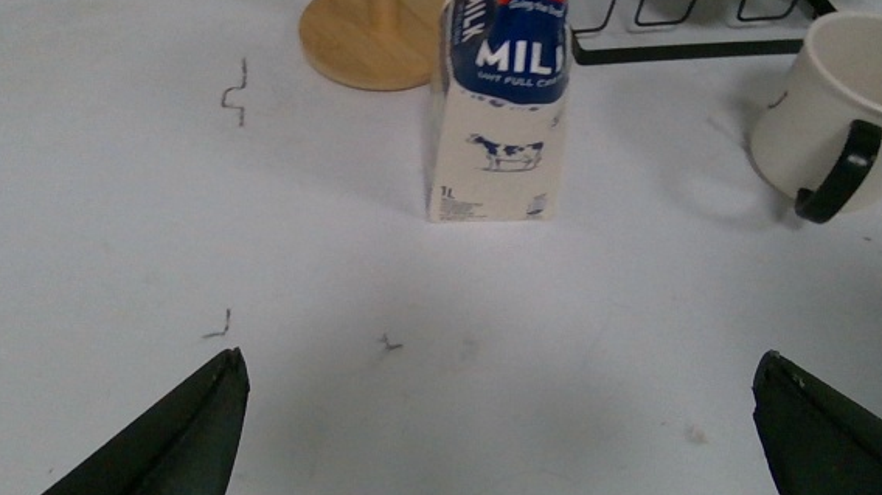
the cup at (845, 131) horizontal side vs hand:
right
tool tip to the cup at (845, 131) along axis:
0.233 m
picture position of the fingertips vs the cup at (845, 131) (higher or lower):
lower
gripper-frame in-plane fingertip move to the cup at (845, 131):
0.213 m right, 0.052 m down
